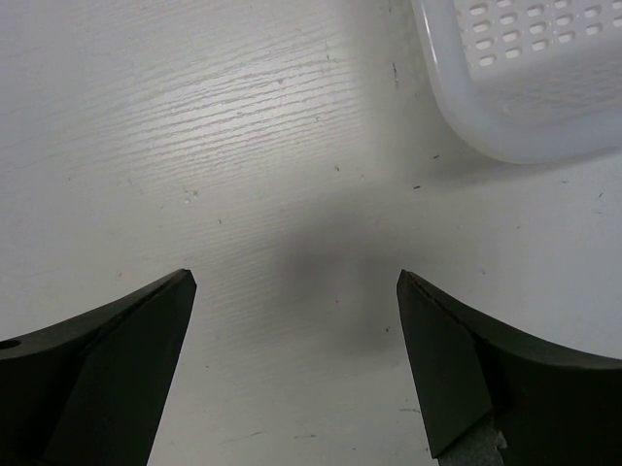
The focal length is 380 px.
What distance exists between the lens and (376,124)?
23.2cm

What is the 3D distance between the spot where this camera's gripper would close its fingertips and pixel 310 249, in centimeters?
10.0

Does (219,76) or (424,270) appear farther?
(424,270)

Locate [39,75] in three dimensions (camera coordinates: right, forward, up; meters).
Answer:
(-0.161, 0.223, 0.097)

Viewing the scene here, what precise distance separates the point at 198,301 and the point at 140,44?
162 mm

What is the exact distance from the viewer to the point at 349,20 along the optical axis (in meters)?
0.220

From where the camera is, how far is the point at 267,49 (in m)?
0.222

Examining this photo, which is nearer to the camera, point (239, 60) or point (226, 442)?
point (239, 60)

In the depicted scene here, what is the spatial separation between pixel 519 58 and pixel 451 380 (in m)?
0.210

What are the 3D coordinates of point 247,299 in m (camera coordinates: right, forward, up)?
(-0.043, 0.255, -0.041)

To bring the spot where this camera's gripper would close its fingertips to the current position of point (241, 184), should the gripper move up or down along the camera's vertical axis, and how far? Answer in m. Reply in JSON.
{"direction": "up", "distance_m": 0.050}

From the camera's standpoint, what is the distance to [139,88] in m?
0.226

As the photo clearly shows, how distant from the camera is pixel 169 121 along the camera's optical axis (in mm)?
230

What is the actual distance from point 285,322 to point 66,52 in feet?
0.697

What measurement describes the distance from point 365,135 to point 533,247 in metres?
0.134

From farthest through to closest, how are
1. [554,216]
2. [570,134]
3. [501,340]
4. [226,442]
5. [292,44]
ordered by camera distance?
[226,442]
[554,216]
[292,44]
[570,134]
[501,340]

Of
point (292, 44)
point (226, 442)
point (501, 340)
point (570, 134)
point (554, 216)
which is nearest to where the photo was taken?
point (501, 340)

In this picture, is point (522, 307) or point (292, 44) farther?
point (522, 307)

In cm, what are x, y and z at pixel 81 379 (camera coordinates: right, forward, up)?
(-4.7, 7.7, -2.9)

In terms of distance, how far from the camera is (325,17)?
21.9cm

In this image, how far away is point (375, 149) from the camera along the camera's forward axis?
23.6 centimetres

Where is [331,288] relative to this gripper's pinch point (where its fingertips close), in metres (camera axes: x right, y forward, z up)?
(0.020, 0.105, -0.017)

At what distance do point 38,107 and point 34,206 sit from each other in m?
0.061

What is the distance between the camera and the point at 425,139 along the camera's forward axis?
0.770 ft

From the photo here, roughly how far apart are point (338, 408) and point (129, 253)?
18.1 cm

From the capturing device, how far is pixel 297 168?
237 mm

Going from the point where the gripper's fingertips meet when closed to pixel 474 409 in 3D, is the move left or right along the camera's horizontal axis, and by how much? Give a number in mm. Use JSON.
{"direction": "right", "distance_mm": 42}
